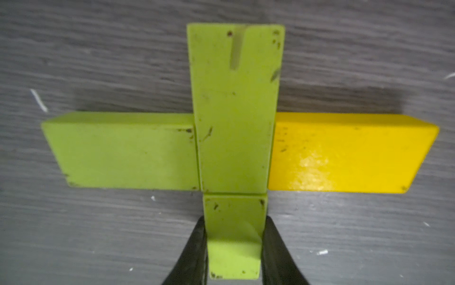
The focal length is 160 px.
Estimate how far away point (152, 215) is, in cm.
9.7
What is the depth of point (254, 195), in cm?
7.1
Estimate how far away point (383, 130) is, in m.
0.057
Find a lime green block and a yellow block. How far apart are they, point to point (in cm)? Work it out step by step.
Lime green block: at (112, 149), depth ≈ 6.3 cm
Yellow block: at (340, 152), depth ≈ 6.1 cm
Difference across the image ≈ 8.9 cm
Depth difference = 6.3 - 6.1 = 0.2 cm
Straight-line distance = sqrt(difference across the image^2 + depth difference^2) = sqrt(8.9^2 + 0.2^2) = 8.9 cm
